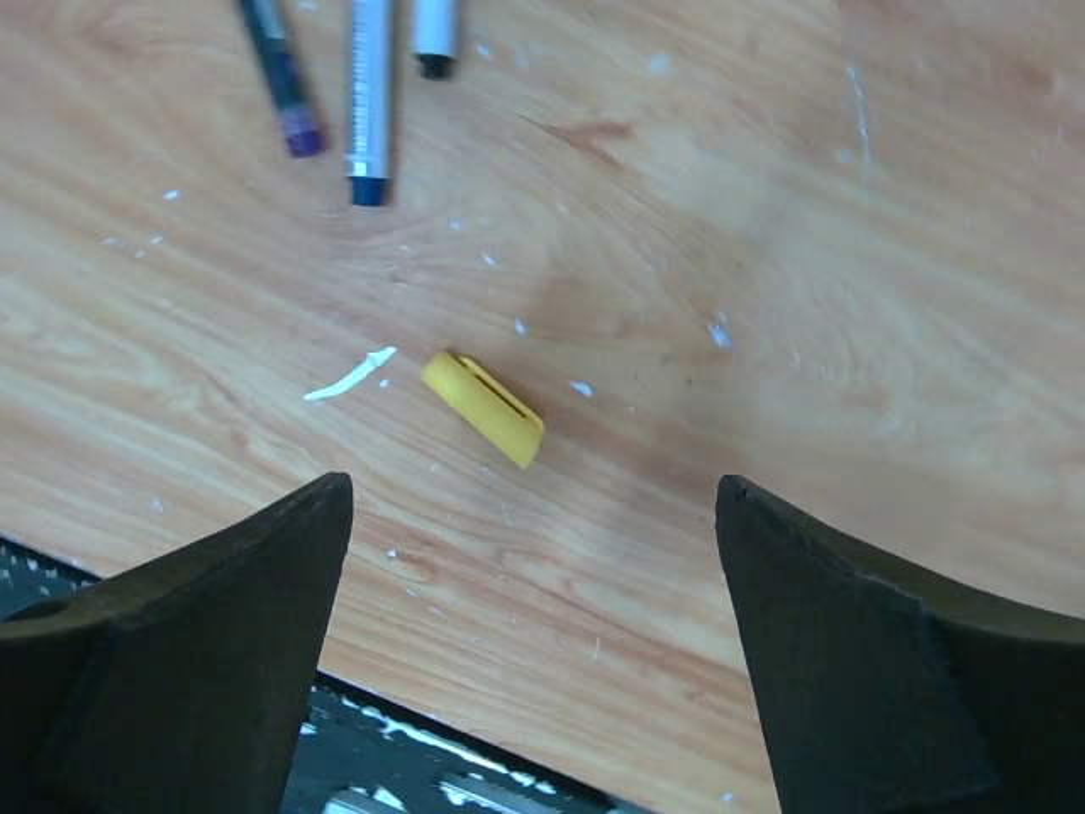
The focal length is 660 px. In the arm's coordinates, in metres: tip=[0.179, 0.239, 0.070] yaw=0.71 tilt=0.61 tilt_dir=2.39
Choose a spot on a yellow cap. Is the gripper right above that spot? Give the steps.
Yellow cap: at (458, 380)
Where the gripper would land: (528, 424)
Gap right in the picture ~ -0.021 m
Gap up in the picture ~ 0.013 m
Picture right, in the arm's axes = (cos(yaw), sin(yaw)) = (cos(0.71), sin(0.71)) = (0.758, 0.652)
Picture up, in the arm's axes = (-sin(yaw), cos(yaw)) = (-0.652, 0.758)
Move = gap right * picture right + gap up * picture up = -0.021 * (0.758, 0.652) + 0.013 * (-0.652, 0.758) = (-0.024, -0.004) m
Target = tip + move = (0.179, 0.239) + (-0.024, -0.004) = (0.155, 0.235) m
Length of the move = sqrt((-0.024)**2 + (-0.004)**2) = 0.024 m
Lined up (within 0.02 m)? 0.024 >= 0.02, so no
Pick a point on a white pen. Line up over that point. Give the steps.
White pen: at (438, 58)
Where the gripper would land: (528, 424)
Gap right in the picture ~ -0.023 m
Gap up in the picture ~ 0.099 m
Picture right, in the arm's axes = (cos(yaw), sin(yaw)) = (cos(0.71), sin(0.71)) = (0.758, 0.652)
Picture up, in the arm's axes = (-sin(yaw), cos(yaw)) = (-0.652, 0.758)
Move = gap right * picture right + gap up * picture up = -0.023 * (0.758, 0.652) + 0.099 * (-0.652, 0.758) = (-0.082, 0.060) m
Target = tip + move = (0.179, 0.239) + (-0.082, 0.060) = (0.097, 0.299) m
Length of the move = sqrt((-0.082)**2 + 0.060**2) = 0.102 m
Lined up before the move (within 0.02 m)? 0.102 >= 0.02, so no
